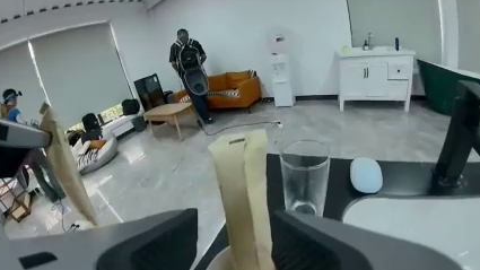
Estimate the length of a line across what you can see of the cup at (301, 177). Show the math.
Real span ≈ 5.5 cm
Endpoints: (282, 177), (328, 177)
Apparent span = 328 - 282 = 46 px
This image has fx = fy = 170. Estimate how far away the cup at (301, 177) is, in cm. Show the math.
Distance from the camera = focal length × real span / apparent span = 170 × 5.5 / 46 = 20.3 cm
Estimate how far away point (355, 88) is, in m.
1.939
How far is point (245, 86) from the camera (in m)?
2.776
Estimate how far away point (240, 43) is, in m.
2.948
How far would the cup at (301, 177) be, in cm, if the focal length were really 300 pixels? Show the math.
Distance from the camera = focal length × real span / apparent span = 300 × 5.5 / 46 = 35.9 cm
